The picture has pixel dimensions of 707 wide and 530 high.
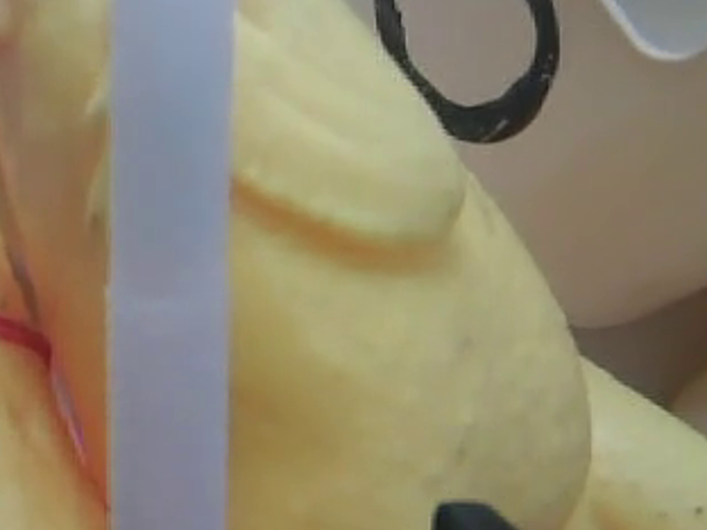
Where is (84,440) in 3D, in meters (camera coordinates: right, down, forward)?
(-0.042, 0.028, 0.172)

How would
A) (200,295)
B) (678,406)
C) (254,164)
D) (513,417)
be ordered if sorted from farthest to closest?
1. (678,406)
2. (513,417)
3. (254,164)
4. (200,295)

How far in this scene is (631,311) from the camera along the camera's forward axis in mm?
327

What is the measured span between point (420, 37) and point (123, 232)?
219 millimetres

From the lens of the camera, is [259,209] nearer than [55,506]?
Yes

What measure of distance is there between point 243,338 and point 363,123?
31 mm

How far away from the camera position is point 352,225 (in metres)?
0.139

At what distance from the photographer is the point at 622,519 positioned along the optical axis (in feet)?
0.697

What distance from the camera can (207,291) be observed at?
0.104m

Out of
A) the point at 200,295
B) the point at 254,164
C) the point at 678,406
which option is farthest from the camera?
the point at 678,406

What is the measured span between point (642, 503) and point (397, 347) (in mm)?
90

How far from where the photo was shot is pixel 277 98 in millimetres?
138

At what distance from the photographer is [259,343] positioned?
0.136m

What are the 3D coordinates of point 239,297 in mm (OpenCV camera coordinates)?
(-14, 4, 136)

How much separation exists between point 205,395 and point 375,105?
55 mm

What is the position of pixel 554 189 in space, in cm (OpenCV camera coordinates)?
(5.0, -1.9, 29.3)

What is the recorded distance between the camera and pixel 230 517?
0.462 feet

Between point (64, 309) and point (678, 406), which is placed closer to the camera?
point (64, 309)

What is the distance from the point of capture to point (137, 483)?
0.106 metres

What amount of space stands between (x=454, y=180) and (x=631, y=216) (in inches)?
5.69

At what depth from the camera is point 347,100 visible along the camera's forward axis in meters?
0.143

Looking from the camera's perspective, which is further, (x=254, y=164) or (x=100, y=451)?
(x=100, y=451)

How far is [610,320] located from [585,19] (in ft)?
0.332
